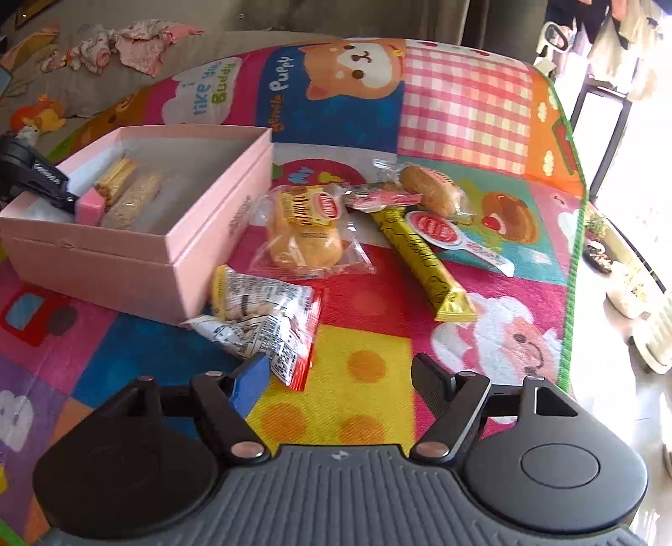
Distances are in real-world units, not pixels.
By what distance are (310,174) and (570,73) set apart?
10.666 ft

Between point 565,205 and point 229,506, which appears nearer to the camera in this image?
point 229,506

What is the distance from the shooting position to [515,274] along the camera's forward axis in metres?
0.277

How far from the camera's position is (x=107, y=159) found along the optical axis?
0.258 metres

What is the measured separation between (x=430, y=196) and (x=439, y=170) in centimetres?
11.9

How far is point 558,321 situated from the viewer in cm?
23.7

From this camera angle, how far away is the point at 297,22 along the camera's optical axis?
2.664ft

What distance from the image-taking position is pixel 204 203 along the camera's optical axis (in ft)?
0.552

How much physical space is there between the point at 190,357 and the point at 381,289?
14.3cm

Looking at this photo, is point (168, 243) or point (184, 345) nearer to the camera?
point (168, 243)

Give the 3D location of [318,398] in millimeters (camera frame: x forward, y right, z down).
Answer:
(163, -12, 62)

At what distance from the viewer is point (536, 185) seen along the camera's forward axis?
1.257 feet

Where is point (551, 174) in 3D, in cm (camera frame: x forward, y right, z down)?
(38.6, 32.6, -17.1)

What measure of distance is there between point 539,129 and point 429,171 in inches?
9.71

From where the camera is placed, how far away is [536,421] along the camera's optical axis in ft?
0.197

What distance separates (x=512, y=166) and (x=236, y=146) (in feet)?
1.227

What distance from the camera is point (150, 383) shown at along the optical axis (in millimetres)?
79

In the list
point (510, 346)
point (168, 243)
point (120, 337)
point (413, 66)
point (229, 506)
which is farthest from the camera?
point (413, 66)

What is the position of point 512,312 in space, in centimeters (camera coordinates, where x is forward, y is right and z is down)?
(23.7, 14.4, 2.3)

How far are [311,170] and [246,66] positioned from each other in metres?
0.207

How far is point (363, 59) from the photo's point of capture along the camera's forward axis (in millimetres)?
356

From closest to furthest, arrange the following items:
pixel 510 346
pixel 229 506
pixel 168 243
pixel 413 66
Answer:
1. pixel 229 506
2. pixel 168 243
3. pixel 510 346
4. pixel 413 66

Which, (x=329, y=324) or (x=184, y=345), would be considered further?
(x=329, y=324)
